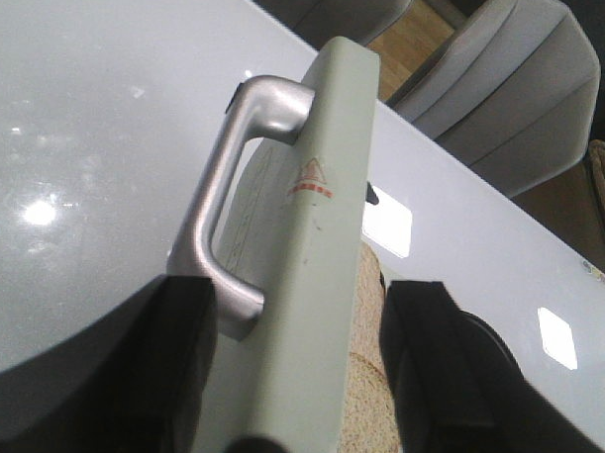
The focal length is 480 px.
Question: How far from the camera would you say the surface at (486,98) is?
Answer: Its depth is about 48.0 inches.

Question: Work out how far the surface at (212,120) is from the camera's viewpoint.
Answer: Depth: 20.6 inches.

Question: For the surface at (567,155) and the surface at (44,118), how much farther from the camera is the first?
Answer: 30.4 inches farther.

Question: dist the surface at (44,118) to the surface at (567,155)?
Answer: Looks like 45.7 inches.

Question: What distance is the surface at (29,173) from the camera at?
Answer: About 15.1 inches from the camera.

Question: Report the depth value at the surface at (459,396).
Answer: Roughly 3.1 inches from the viewpoint.

